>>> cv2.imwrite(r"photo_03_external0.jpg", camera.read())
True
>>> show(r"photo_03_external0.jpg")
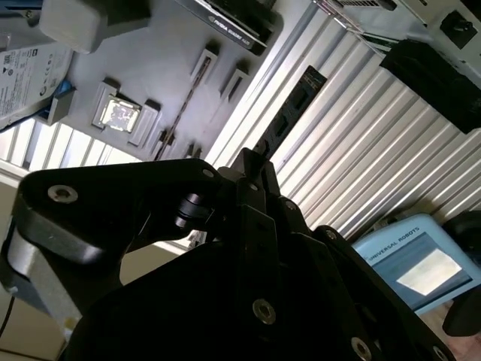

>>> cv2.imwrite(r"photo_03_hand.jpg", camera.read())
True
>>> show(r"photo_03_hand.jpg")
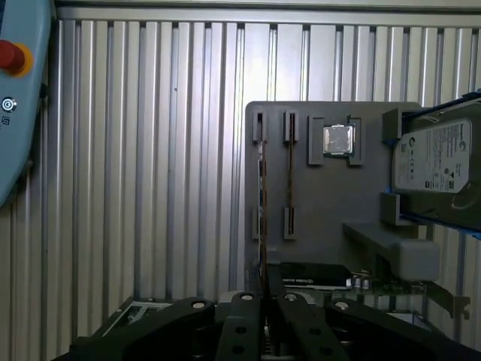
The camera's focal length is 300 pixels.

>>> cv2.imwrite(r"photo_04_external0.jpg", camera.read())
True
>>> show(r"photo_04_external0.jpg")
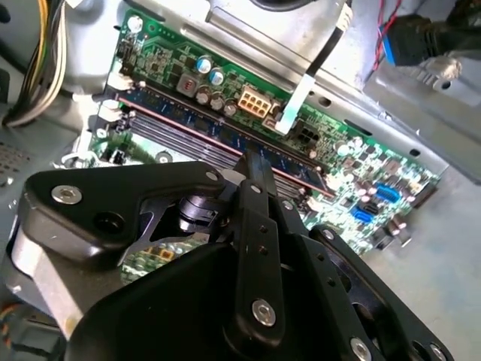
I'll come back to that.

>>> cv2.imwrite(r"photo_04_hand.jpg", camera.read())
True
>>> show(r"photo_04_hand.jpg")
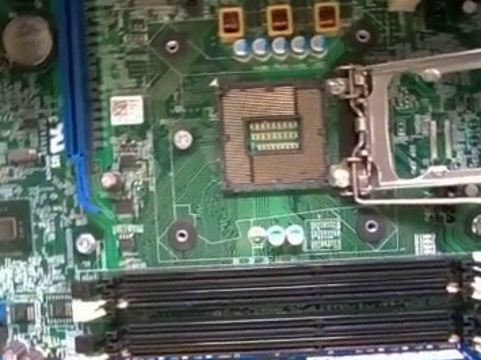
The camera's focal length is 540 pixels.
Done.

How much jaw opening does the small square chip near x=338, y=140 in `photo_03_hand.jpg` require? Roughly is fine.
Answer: 33 millimetres
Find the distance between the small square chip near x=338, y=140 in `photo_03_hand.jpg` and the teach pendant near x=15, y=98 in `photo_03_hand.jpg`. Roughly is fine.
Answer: 361 millimetres
